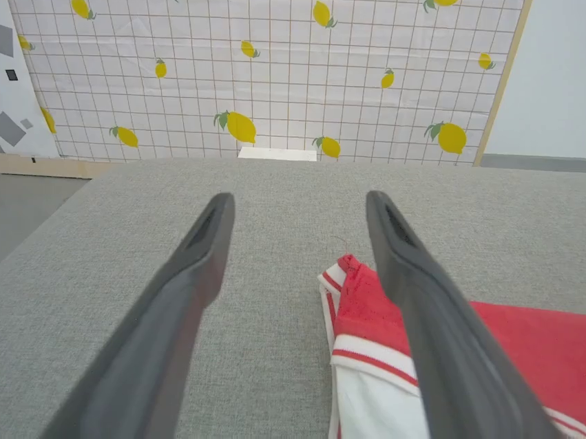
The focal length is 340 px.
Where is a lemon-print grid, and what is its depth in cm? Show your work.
Location: (306, 90)
Endpoints: (27, 57), (503, 62)
Apparent size = sqrt((503 - 27)^2 + (62 - 57)^2) = 476 px
Physical size: about 124.5 cm
Depth = focal length * physical size / apparent size = 340 * 124.5 / 476 = 88.9 cm
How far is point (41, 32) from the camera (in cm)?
84.2
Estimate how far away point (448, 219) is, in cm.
32.6
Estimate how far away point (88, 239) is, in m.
0.314
